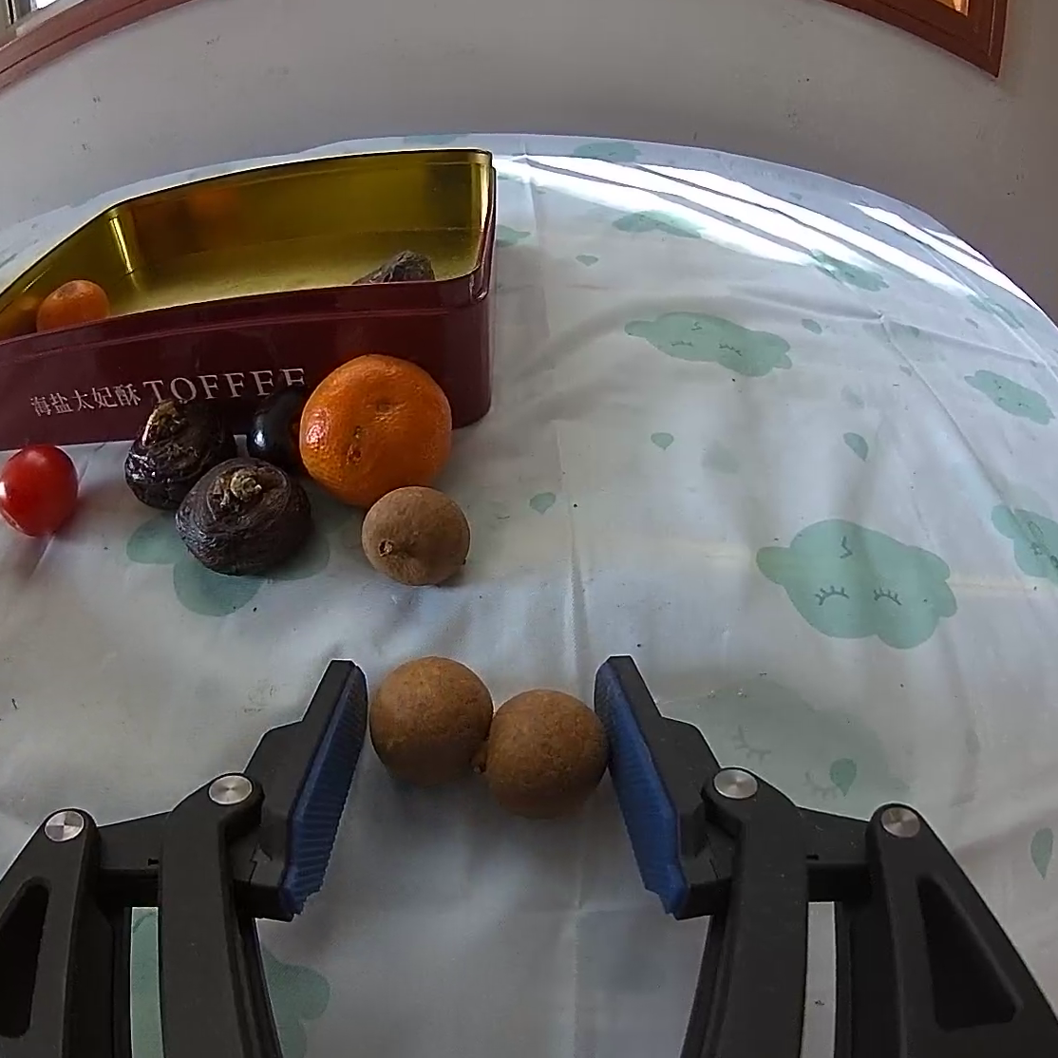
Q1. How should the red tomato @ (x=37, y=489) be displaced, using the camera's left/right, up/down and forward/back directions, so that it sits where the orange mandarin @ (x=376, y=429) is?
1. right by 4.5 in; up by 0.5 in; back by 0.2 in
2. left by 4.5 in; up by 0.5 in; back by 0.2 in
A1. 1.

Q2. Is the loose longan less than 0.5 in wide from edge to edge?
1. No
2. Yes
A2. 1.

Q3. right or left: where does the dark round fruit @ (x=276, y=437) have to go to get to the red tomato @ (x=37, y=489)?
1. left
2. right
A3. 1.

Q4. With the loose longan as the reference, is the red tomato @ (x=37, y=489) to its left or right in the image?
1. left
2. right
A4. 1.

